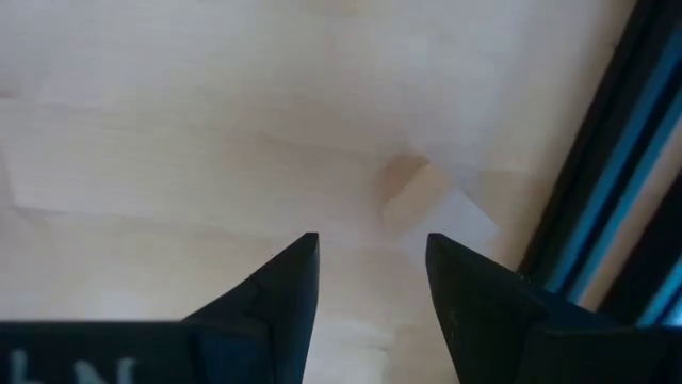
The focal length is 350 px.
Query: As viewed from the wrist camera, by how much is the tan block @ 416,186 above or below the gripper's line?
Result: 0.9 cm up
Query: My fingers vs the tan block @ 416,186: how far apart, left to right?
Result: 2.0 cm to the right
